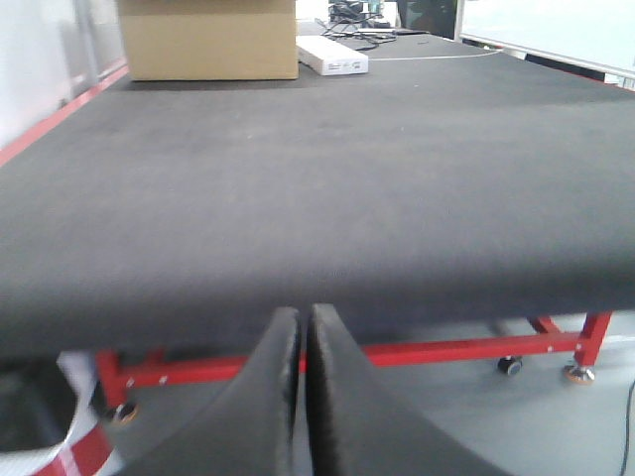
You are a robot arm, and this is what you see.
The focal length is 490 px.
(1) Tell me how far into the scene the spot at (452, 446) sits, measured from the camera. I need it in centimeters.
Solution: Maybe 6.5 cm.
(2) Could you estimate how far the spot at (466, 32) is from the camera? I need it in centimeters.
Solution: I'd say 210.3 cm.
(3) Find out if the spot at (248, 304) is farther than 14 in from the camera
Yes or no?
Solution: Yes
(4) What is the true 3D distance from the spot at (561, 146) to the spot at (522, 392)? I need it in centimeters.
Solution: Close to 81.2 cm.
